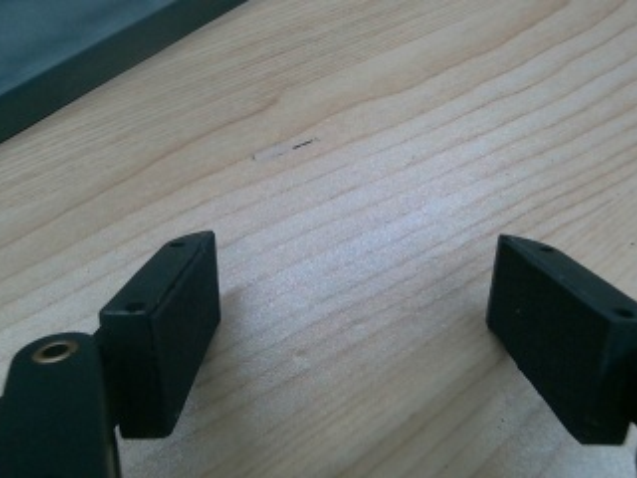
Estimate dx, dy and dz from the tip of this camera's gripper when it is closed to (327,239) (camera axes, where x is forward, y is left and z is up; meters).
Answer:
(0.003, 0.006, 0.007)

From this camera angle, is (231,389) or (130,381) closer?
(130,381)

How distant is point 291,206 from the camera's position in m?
0.122

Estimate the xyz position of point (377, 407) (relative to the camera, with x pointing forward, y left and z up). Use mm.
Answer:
(96, -13, -37)

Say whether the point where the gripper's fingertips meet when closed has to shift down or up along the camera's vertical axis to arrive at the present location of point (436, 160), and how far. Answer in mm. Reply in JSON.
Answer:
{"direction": "up", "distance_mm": 31}

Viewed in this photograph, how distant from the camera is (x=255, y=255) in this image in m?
0.114

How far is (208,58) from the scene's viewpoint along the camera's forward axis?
0.152 metres

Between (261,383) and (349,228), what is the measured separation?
4.6 cm

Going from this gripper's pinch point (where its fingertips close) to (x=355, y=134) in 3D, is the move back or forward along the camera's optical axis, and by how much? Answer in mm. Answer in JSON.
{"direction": "forward", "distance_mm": 22}

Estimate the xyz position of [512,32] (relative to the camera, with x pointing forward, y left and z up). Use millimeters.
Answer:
(161, -72, 77)

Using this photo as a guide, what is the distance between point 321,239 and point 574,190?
76 mm

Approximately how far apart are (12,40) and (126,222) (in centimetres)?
7.4

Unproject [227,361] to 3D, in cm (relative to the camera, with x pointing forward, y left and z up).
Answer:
(10.0, 2.1, -2.9)

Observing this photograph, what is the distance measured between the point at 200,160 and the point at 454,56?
0.097 meters

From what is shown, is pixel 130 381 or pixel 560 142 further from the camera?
pixel 560 142

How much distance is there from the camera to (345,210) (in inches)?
4.78

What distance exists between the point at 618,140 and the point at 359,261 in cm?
9.4

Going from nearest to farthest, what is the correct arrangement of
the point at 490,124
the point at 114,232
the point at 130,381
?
the point at 130,381
the point at 114,232
the point at 490,124

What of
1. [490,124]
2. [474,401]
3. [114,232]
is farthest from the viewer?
[490,124]

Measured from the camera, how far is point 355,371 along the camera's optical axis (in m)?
0.100

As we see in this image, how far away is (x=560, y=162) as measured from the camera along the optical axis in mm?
131

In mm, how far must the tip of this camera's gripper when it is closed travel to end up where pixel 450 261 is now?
27

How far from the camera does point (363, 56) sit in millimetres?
153

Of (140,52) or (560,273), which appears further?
(140,52)

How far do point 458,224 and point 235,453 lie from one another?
0.080 m

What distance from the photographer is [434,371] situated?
0.328 ft

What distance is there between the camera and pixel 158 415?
0.066 metres
